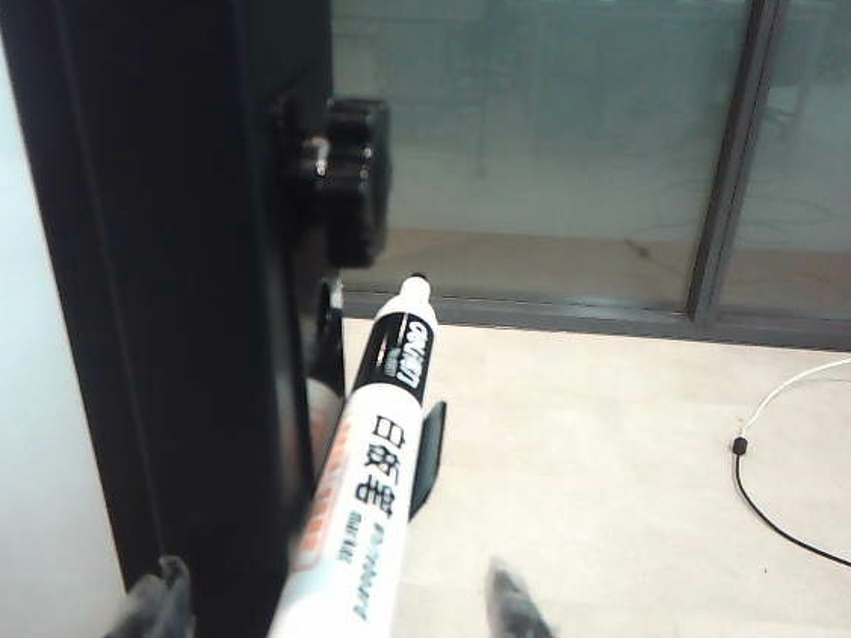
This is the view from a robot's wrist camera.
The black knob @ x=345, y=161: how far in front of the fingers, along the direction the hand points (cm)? ~1.5 cm
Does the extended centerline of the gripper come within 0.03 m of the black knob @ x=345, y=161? nope
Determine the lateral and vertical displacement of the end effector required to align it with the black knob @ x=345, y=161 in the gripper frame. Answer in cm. right by 0.2 cm and up by 5.6 cm
